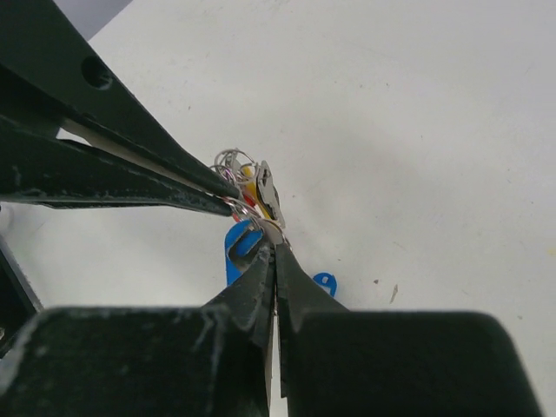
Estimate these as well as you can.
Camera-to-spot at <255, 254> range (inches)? 5.9
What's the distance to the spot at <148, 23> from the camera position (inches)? 21.0
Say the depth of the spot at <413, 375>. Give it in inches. 1.2
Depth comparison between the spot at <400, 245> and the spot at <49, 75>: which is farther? spot at <400, 245>
